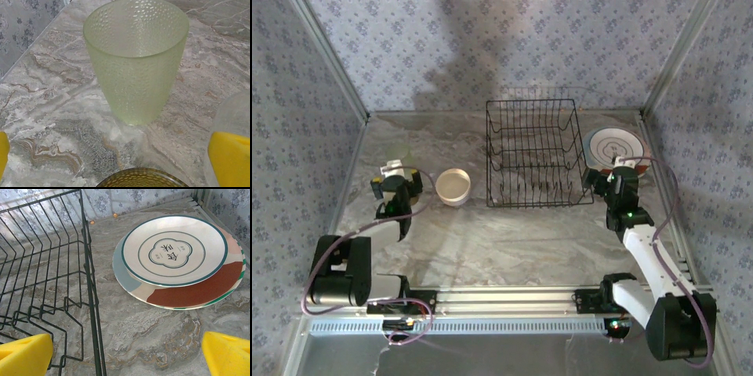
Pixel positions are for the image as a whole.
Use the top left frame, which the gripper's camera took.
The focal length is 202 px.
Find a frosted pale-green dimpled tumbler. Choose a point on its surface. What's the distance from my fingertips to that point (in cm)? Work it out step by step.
Where the fingertips would meet: pixel (107, 143), depth ≈ 9.3 cm
Frosted pale-green dimpled tumbler: pixel (135, 63), depth ≈ 12.9 cm
Ahead = object depth − fingertip depth = 12.9 − 9.3 = 3.6 cm
Right of the fingertips ≈ 1.9 cm
Down from the fingertips ≈ -3.8 cm
Total distance = √(ahead² + right² + down²) = √(3.6² + 1.9² + (-3.8)²) = 5.6 cm
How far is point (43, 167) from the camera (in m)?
0.199
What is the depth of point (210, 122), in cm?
20.9
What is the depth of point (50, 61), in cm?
30.7
